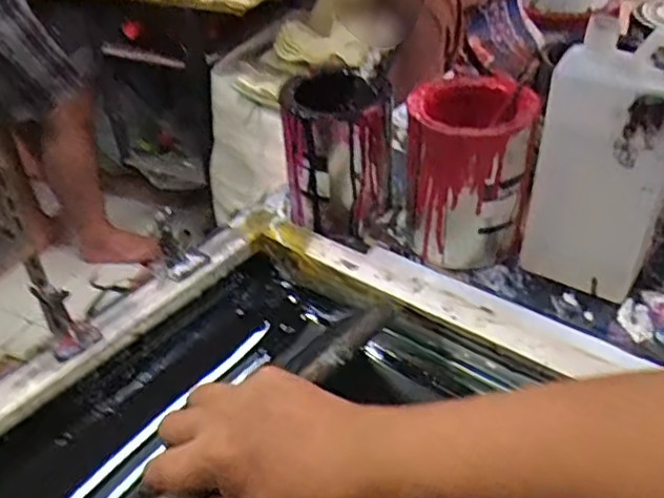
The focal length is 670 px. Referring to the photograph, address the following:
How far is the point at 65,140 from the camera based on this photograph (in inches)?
68.45

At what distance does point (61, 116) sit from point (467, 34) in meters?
1.324

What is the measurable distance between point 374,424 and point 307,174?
326 millimetres

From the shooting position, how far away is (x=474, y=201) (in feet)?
1.888

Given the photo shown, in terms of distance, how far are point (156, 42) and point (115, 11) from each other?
0.121m

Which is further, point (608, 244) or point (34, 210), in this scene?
point (34, 210)

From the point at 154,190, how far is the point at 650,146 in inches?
68.96

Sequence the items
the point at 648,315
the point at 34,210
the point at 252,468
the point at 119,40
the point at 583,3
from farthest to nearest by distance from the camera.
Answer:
the point at 34,210 > the point at 119,40 > the point at 583,3 > the point at 648,315 > the point at 252,468

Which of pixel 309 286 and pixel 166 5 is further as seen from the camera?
pixel 166 5

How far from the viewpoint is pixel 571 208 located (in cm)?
65.0

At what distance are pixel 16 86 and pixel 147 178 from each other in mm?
477

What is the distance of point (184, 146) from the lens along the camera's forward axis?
1950 mm

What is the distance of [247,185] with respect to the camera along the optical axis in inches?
63.73

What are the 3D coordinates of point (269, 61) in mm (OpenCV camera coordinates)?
(-148, -444, 1595)

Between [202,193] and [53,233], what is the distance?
0.497m

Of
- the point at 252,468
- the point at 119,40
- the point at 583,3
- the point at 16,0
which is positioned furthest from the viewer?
the point at 119,40

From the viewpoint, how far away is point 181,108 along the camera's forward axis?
1.866m

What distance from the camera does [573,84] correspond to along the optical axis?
1.643 ft

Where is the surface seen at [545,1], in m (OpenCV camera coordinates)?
(0.231, -0.267, 0.726)

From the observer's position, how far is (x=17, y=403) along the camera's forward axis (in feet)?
1.634

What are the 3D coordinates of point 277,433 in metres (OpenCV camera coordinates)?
(-0.031, 0.105, 0.385)

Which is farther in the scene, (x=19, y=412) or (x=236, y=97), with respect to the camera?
(x=236, y=97)

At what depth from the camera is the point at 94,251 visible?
1978mm
